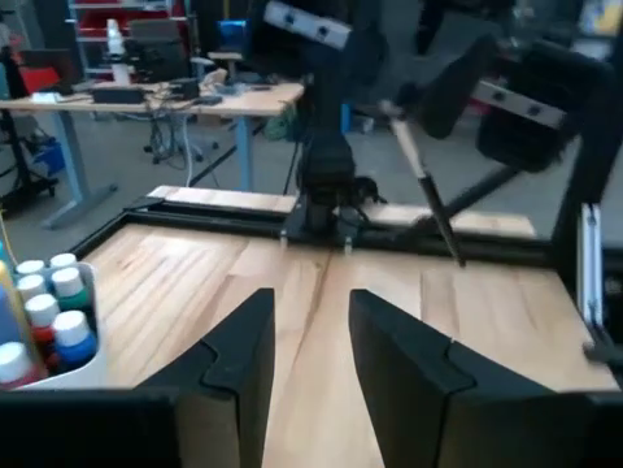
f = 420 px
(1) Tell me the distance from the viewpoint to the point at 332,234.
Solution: 0.70 m
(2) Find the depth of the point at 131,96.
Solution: 2.11 m
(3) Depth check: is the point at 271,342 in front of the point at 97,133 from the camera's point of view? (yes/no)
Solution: yes
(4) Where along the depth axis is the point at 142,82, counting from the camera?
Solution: 2.52 m
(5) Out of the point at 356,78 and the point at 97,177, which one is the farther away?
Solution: the point at 97,177
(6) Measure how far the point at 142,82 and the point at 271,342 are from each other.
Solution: 2.81 m
